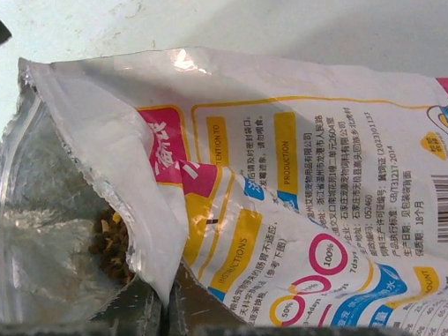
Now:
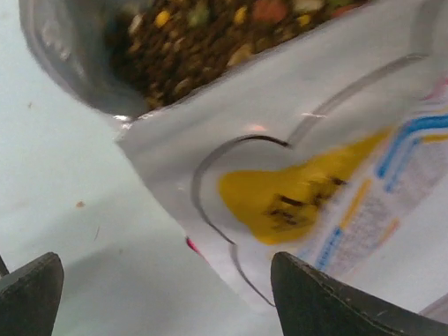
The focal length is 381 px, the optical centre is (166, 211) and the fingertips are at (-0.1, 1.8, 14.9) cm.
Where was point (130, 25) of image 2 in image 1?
[102, 229]
